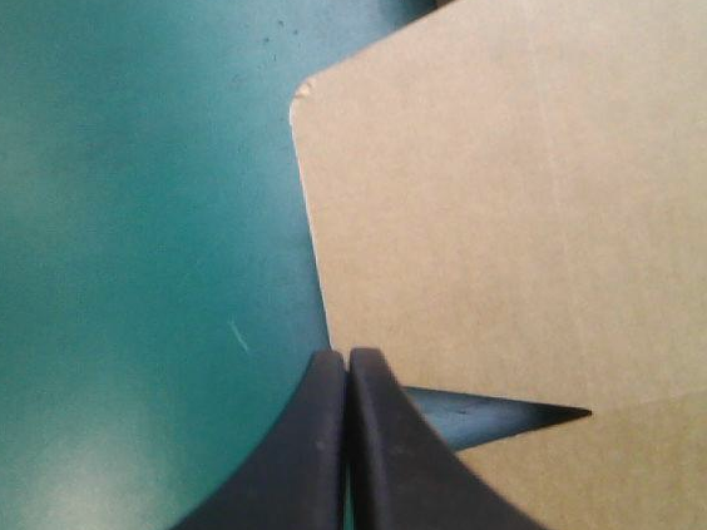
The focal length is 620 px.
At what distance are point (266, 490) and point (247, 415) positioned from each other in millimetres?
224

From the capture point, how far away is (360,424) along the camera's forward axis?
0.304 feet

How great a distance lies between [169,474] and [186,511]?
1.8 cm

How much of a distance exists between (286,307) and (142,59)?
0.160 m

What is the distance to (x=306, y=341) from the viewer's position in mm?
297

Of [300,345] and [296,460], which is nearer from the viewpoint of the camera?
[296,460]

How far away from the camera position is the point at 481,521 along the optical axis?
6.7cm

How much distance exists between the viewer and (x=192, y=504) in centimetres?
28.0

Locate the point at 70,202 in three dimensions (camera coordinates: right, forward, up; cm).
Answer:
(-14.4, 31.3, 3.2)

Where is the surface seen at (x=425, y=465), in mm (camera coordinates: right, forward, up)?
(9, 79, -25)

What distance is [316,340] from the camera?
0.976ft

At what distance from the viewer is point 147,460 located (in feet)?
0.933

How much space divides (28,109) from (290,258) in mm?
163

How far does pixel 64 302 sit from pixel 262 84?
0.492 ft

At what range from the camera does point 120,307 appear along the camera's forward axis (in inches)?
11.84

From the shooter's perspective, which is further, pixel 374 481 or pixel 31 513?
pixel 31 513

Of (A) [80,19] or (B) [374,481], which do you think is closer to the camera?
(B) [374,481]

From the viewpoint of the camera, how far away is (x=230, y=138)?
0.322m

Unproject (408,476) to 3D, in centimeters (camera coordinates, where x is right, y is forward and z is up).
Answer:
(0.6, 7.6, -2.5)

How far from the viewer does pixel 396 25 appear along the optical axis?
33.9 centimetres

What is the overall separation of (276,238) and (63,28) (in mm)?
172
